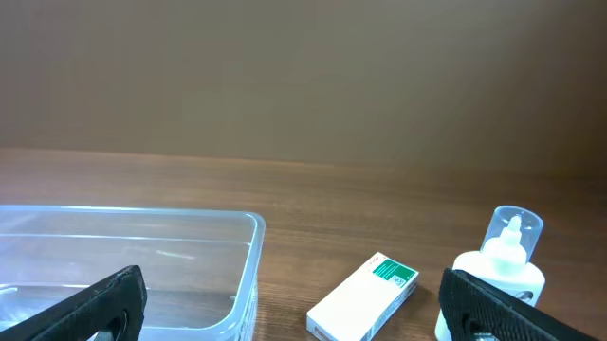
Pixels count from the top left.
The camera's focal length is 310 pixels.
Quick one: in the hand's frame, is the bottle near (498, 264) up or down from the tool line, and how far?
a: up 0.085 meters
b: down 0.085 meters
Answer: b: down 0.085 meters
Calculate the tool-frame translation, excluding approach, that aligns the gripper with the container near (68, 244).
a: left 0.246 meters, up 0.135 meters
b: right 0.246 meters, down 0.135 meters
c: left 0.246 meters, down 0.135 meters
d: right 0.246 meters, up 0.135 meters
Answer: c: left 0.246 meters, down 0.135 meters
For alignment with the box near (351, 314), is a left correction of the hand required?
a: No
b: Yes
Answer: a: No
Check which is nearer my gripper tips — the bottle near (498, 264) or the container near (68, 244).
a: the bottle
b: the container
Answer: a: the bottle
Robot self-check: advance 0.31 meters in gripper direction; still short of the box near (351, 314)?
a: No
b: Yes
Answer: a: No
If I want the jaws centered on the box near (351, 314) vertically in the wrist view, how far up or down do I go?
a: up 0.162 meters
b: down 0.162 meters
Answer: b: down 0.162 meters
